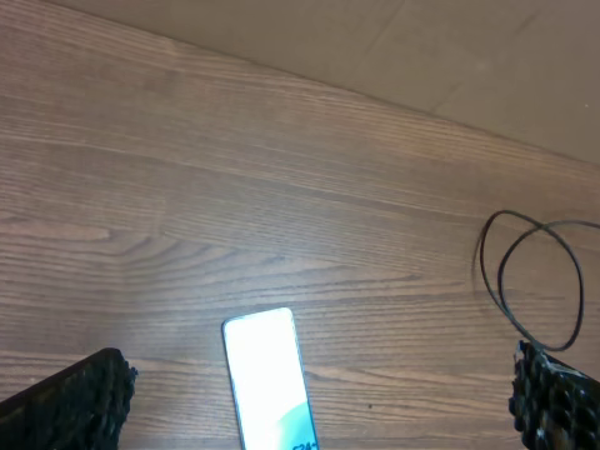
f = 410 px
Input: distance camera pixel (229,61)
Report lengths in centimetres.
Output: 53.0 cm
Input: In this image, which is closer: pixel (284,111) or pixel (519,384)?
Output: Pixel (519,384)
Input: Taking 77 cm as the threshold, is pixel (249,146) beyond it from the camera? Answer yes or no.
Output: No
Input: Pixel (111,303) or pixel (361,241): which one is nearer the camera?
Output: Pixel (111,303)
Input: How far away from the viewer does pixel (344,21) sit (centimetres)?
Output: 46.7 cm
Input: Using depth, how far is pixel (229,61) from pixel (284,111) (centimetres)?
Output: 9.4 cm
